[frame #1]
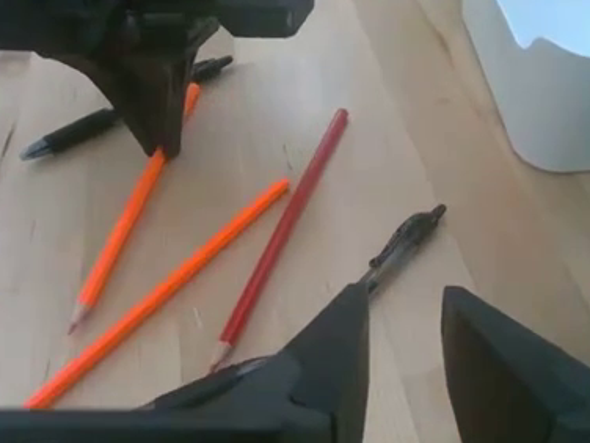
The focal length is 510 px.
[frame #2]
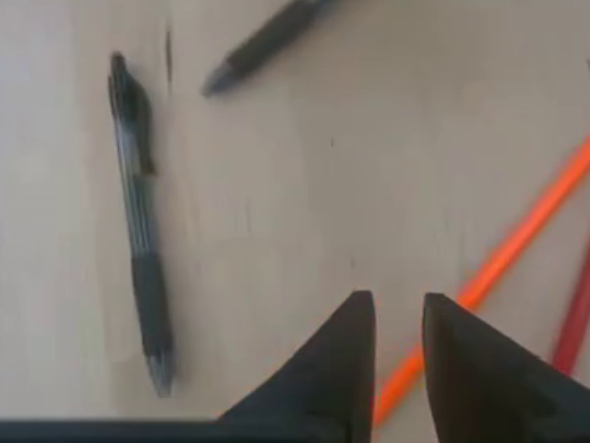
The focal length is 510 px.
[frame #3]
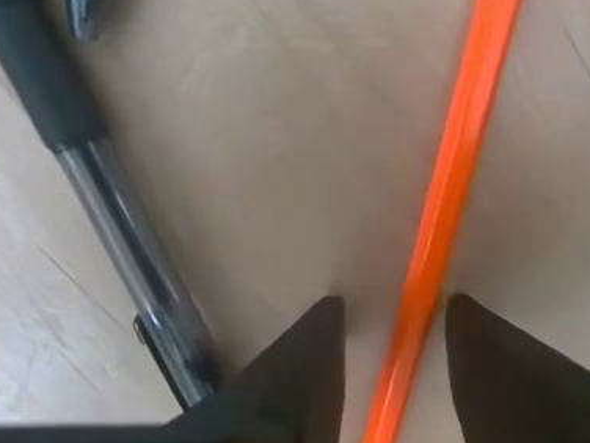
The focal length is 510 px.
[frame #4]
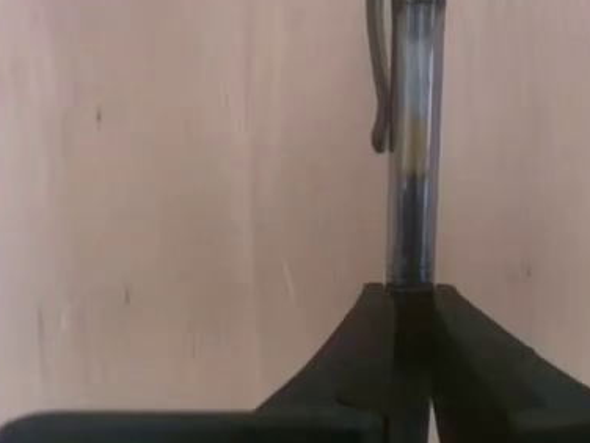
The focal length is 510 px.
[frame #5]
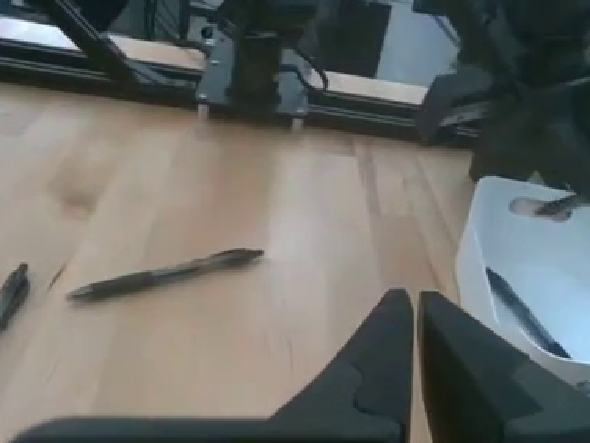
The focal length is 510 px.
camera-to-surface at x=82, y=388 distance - 11.9 inches
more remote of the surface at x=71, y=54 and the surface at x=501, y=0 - the surface at x=71, y=54
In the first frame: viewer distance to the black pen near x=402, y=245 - 9.7 inches
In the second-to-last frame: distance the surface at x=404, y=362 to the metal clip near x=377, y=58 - 2.7 inches
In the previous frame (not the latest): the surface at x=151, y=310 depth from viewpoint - 5.1 inches
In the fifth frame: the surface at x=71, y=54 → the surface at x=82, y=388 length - 16.9 inches
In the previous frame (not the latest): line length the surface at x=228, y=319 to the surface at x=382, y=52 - 2.9 inches
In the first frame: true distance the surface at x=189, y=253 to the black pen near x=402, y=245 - 4.2 inches
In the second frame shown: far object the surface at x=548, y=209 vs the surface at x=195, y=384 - the surface at x=195, y=384
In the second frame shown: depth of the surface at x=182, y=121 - 8.4 inches
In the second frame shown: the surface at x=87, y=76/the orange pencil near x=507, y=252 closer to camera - the orange pencil near x=507, y=252
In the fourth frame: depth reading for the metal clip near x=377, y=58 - 4.6 inches
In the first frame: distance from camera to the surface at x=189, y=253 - 10.3 inches
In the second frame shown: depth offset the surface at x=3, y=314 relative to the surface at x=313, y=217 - 1.2 inches
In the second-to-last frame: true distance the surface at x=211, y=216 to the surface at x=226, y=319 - 1.0 inches
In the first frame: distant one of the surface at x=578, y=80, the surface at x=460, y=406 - the surface at x=578, y=80
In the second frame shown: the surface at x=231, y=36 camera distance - 8.4 inches
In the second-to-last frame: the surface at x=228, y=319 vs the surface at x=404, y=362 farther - the surface at x=228, y=319
